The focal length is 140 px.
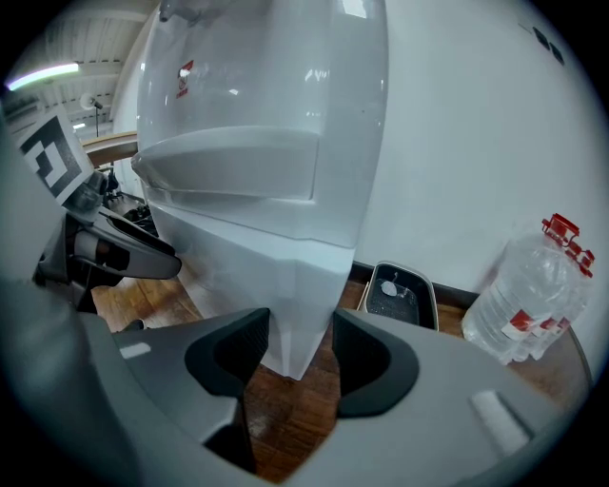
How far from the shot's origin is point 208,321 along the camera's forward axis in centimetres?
6.1

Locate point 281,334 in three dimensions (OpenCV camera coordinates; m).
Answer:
(-0.018, 0.081, 0.106)

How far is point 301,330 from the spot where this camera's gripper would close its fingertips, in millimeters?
20

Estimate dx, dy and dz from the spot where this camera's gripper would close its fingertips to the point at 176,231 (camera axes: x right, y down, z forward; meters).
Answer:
(-0.120, -0.059, 0.010)

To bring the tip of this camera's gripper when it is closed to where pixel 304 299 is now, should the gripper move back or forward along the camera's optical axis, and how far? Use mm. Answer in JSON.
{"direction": "back", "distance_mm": 25}

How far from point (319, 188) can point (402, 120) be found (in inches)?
16.99

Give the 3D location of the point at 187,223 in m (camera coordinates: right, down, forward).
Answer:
(-0.097, -0.013, 0.102)

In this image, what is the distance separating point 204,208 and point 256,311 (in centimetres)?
8.7

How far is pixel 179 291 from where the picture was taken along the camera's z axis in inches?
16.05

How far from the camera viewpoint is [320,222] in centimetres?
6.9

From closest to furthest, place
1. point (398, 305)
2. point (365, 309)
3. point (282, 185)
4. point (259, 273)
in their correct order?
point (282, 185) < point (259, 273) < point (365, 309) < point (398, 305)

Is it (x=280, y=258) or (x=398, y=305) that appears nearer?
(x=280, y=258)

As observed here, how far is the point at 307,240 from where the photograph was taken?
0.247 ft

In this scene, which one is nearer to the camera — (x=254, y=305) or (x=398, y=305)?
(x=254, y=305)

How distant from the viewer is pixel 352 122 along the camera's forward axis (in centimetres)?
4.5

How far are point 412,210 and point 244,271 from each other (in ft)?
1.518

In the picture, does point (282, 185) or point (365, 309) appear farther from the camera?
point (365, 309)

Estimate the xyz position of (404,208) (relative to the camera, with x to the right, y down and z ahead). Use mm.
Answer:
(301, -86, 365)

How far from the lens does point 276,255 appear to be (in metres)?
0.075

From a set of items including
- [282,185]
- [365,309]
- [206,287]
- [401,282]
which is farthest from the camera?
[401,282]

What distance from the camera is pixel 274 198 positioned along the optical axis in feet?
0.231

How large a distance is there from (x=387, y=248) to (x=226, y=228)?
484mm

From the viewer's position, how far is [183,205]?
0.359 ft

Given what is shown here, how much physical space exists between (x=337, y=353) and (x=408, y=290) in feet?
1.249

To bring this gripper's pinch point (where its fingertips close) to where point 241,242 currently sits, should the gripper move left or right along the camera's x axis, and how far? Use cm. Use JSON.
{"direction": "left", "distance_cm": 3.1}

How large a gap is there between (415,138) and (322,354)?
2.001 feet

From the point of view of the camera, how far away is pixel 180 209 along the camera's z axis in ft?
0.372
